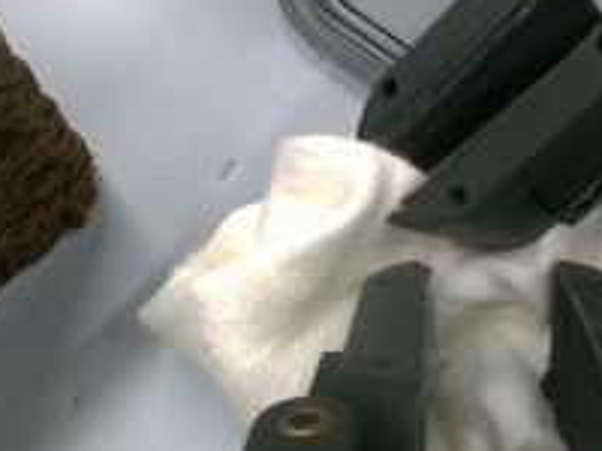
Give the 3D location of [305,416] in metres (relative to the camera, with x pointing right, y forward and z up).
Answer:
(0.001, 0.064, -0.019)

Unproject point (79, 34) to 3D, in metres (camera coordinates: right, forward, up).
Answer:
(-0.048, 0.162, 0.042)

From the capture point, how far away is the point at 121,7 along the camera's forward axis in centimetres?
16.5

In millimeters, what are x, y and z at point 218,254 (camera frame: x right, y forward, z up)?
(-11, 96, -4)

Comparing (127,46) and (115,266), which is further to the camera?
(127,46)

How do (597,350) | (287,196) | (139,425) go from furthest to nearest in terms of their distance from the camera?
(139,425) → (287,196) → (597,350)

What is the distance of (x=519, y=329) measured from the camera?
0.088m

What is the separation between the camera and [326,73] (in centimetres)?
15.4

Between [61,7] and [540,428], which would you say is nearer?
[540,428]

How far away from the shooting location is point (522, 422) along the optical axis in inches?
3.21

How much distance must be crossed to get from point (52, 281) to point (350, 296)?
0.231ft

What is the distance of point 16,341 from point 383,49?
9.6 cm

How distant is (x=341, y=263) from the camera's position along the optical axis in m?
0.088

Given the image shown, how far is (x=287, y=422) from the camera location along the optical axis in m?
0.064

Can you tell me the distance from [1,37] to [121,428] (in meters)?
0.066

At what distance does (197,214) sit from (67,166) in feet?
0.083

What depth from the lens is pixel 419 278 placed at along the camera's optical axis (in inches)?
3.37

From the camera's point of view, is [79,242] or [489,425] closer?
[489,425]

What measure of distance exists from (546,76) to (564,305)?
0.096ft

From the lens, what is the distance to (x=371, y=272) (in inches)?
3.49

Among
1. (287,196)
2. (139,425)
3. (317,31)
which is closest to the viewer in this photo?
(287,196)

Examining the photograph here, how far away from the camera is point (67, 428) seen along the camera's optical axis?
0.406ft
